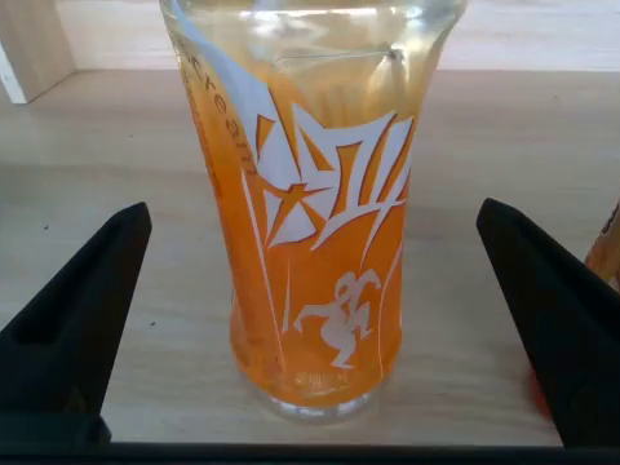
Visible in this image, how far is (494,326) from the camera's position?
21.7cm

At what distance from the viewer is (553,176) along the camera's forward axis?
31.6 cm

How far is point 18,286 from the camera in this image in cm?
23.9

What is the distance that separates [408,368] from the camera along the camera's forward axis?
198 millimetres

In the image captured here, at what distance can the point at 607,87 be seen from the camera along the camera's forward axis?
432 mm

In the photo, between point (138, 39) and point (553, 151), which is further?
point (138, 39)

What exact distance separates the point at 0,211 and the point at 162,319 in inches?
7.02

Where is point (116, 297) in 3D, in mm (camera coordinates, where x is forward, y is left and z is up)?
(97, 45, -15)

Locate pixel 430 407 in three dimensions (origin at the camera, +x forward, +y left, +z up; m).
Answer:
(0.184, -0.052, -0.075)

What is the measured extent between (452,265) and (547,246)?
151mm

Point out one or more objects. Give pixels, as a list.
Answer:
- orange drink bottle [314, 258]

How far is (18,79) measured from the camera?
0.44 m

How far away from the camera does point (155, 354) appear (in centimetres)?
20.4

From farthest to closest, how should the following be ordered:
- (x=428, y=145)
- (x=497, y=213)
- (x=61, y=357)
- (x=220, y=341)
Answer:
(x=428, y=145) → (x=220, y=341) → (x=497, y=213) → (x=61, y=357)

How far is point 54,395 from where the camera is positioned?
0.229 ft

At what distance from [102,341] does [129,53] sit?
0.51 m

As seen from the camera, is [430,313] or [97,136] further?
[97,136]

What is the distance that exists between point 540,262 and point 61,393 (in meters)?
0.10
